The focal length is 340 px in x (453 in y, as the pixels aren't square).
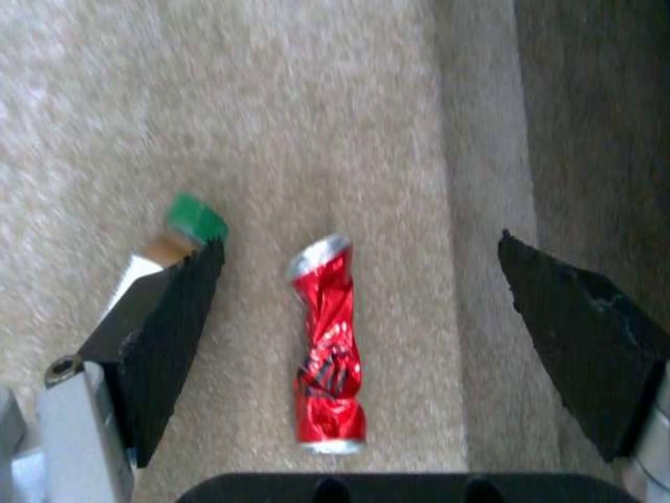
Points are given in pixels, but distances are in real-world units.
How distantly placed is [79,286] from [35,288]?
3.0 centimetres

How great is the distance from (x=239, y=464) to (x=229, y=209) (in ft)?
0.491

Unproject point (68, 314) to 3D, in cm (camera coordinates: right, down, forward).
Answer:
(-20.2, 3.4, 25.6)

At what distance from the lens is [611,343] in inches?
3.04

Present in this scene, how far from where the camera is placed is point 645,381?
7.1 centimetres

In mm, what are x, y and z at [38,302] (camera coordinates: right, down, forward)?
(-223, 27, 253)

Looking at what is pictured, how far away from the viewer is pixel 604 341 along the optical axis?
7.9 centimetres

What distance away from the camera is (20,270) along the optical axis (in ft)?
0.831

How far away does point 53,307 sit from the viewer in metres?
0.254

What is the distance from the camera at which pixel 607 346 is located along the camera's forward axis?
78 mm

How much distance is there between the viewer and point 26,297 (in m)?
0.252

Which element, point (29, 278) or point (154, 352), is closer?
point (154, 352)

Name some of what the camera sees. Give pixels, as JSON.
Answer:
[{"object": "crushed red can", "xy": [329, 341]}]

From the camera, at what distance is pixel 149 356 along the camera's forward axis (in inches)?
3.18

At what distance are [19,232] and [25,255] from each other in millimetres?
14

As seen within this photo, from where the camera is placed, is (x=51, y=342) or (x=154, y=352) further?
(x=51, y=342)
